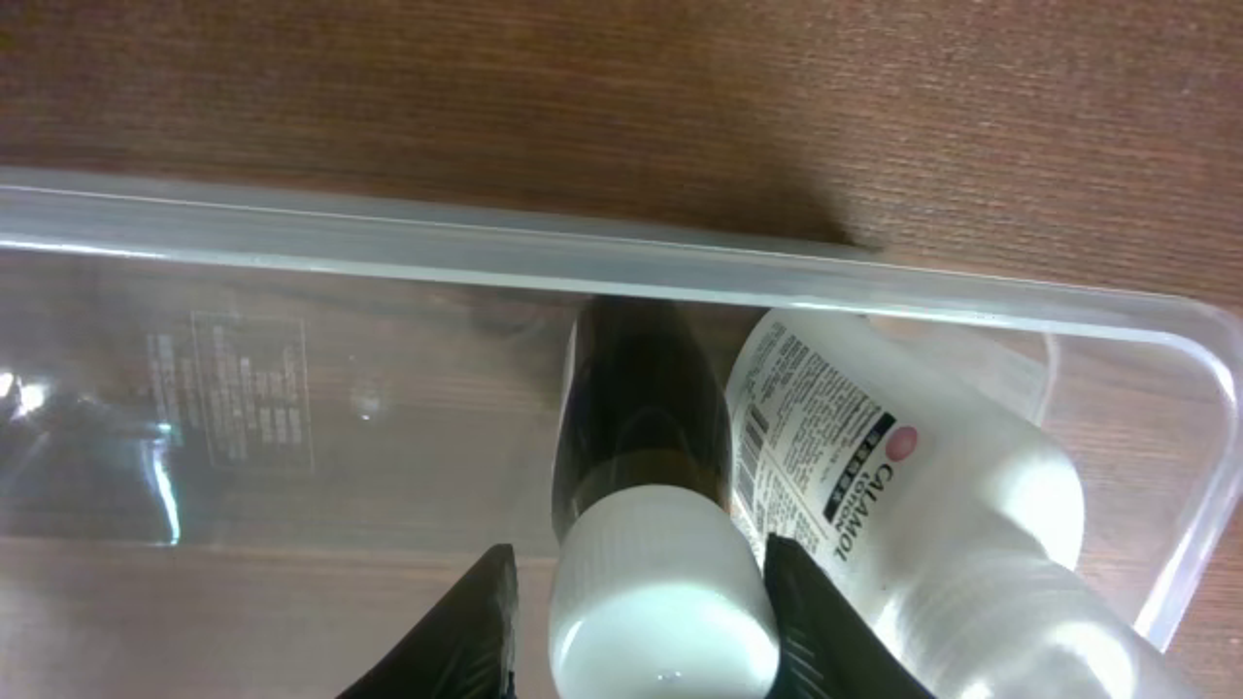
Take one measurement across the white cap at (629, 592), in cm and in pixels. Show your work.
Actual size ≈ 2.6 cm
Edges: (554, 592), (764, 592)
Size in the image = 764 - 554 = 210 px
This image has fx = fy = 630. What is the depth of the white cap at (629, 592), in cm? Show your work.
Distance = focal length · actual size / size in the image = 630 · 2.6 / 210 = 7.8 cm
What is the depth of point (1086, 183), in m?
0.183
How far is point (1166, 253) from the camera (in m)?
0.192
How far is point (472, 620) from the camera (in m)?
0.076
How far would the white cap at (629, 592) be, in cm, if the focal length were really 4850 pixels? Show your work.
Distance = focal length · actual size / size in the image = 4850 · 2.6 / 210 = 60.0 cm
